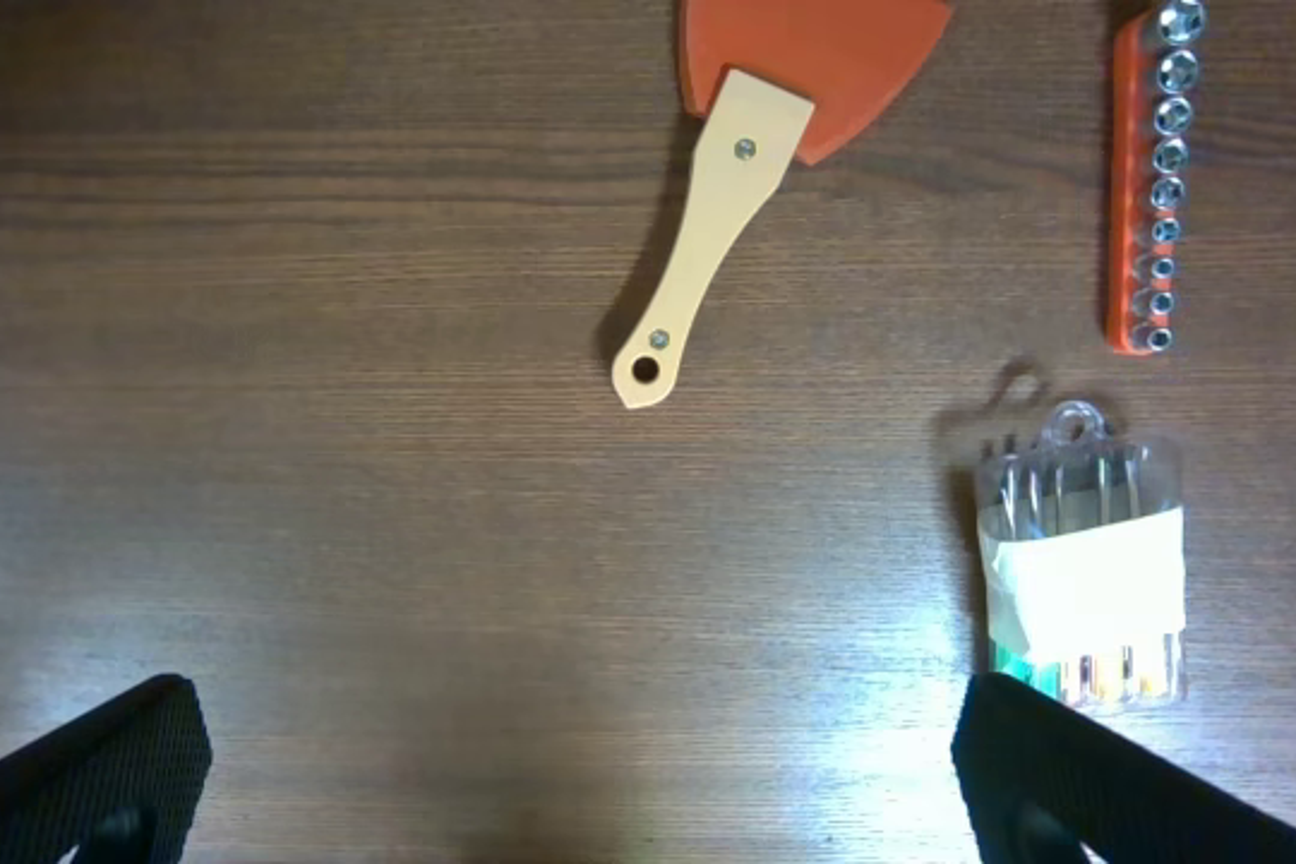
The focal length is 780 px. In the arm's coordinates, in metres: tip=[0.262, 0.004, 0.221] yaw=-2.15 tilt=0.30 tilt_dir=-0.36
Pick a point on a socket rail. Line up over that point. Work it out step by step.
Socket rail: at (1150, 178)
Where the gripper would land: (610, 436)
Offset right in the image ≈ 0.196 m
Offset up in the image ≈ 0.099 m
Image right, in the arm's axes = (cos(yaw), sin(yaw)) = (cos(-2.15), sin(-2.15)) = (-0.547, -0.837)
Image up, in the arm's axes = (-sin(yaw), cos(yaw)) = (0.837, -0.547)
Move = offset right · image right + offset up · image up = 0.196 · (-0.547, -0.837) + 0.099 · (0.837, -0.547) = (-0.024, -0.218) m
Goal = tip + move = (0.262, 0.004) + (-0.024, -0.218) = (0.238, -0.214) m
Distance to move = √((-0.024)² + (-0.218)²) = 0.219 m
Already lined up (within 0.02 m)? 0.219 ≥ 0.02, so no
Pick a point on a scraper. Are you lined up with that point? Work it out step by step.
Scraper: at (733, 219)
Where the gripper would land: (610, 436)
Offset right in the image ≈ 0.046 m
Offset up in the image ≈ 0.085 m
Image right, in the arm's axes = (cos(yaw), sin(yaw)) = (cos(-2.15), sin(-2.15)) = (-0.547, -0.837)
Image up, in the arm's axes = (-sin(yaw), cos(yaw)) = (0.837, -0.547)
Move = offset right · image right + offset up · image up = 0.046 · (-0.547, -0.837) + 0.085 · (0.837, -0.547) = (0.046, -0.085) m
Goal = tip + move = (0.262, 0.004) + (0.046, -0.085) = (0.308, -0.081) m
Distance to move = √(0.046² + (-0.085)²) = 0.097 m
Lined up (within 0.02 m)? 0.097 ≥ 0.02, so no
